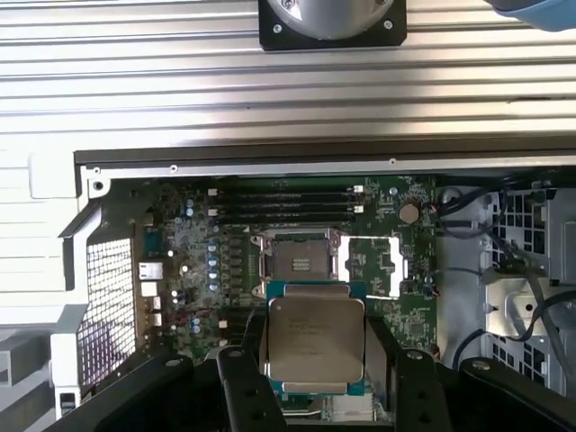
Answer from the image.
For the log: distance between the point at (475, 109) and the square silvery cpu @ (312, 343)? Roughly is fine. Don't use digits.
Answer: Three hundred forty-six millimetres
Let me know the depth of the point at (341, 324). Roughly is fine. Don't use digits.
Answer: One hundred fifty-eight millimetres
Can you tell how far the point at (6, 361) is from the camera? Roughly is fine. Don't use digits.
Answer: Three hundred sixty-seven millimetres
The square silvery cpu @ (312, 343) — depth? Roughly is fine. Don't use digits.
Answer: One hundred fifty-nine millimetres
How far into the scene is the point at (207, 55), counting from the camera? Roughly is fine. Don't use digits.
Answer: Three hundred ninety-one millimetres
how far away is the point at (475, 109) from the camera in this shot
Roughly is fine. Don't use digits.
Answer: Three hundred eighty-five millimetres
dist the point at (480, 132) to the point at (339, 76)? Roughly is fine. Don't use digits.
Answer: One hundred sixty-five millimetres
